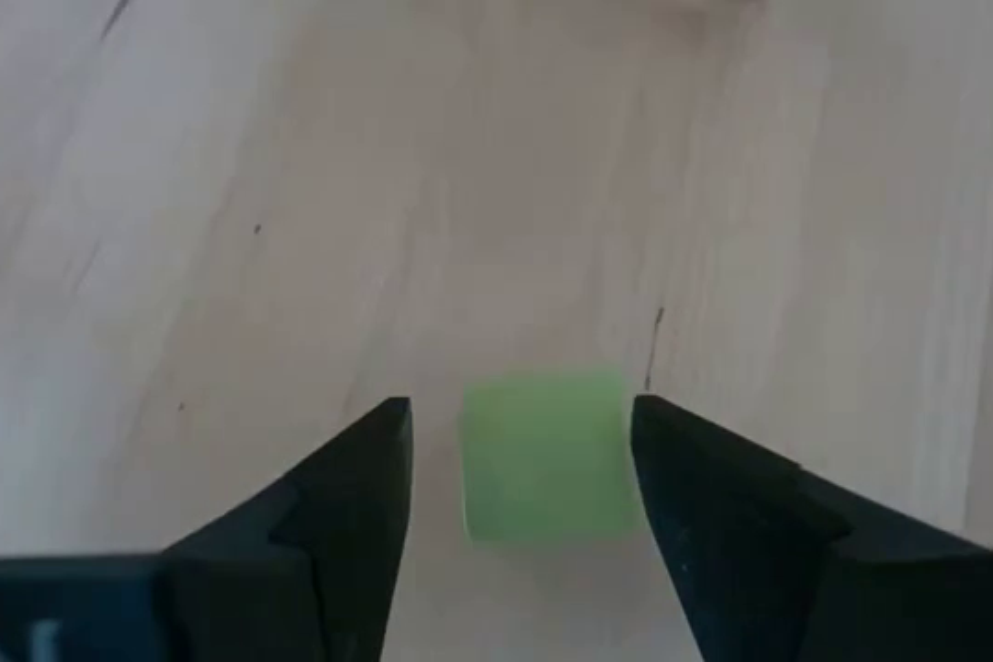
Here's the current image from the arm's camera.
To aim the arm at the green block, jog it 0.2 inches right and 0.8 inches down.
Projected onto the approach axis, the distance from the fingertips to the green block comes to 0.4 inches.
